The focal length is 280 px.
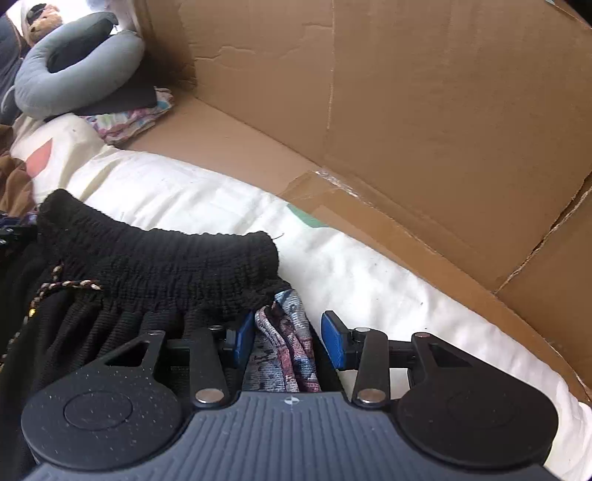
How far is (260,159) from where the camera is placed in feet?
0.940

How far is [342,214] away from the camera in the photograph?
0.234 metres

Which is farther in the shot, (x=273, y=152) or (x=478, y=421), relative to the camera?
(x=273, y=152)

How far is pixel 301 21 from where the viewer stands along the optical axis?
16.9 cm

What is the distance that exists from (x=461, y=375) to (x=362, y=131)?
193 mm

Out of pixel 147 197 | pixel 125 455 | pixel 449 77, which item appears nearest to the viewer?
pixel 125 455

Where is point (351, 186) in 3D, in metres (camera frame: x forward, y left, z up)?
(0.249, -0.053, 0.058)

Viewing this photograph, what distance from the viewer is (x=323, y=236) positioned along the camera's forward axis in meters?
0.202

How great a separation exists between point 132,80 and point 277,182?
312 mm

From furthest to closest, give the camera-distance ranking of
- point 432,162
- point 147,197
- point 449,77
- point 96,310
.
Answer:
1. point 147,197
2. point 432,162
3. point 96,310
4. point 449,77

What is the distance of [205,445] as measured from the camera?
3.9 cm

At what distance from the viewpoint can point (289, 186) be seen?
0.853ft

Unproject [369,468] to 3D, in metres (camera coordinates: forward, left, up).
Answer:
(0.035, -0.013, -0.037)

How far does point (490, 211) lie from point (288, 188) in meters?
0.177

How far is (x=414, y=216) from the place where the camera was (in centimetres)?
20.7

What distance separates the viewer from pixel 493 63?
0.087m

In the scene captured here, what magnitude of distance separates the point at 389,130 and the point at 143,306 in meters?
0.197

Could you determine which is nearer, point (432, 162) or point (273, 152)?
point (432, 162)

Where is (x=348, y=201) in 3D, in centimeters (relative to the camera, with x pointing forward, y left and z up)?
(24.4, -4.8, 4.3)

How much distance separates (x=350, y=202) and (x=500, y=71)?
0.172 m

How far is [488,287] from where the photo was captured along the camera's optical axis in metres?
0.175

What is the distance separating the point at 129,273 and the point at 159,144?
24.8cm

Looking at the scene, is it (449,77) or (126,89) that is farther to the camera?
(126,89)
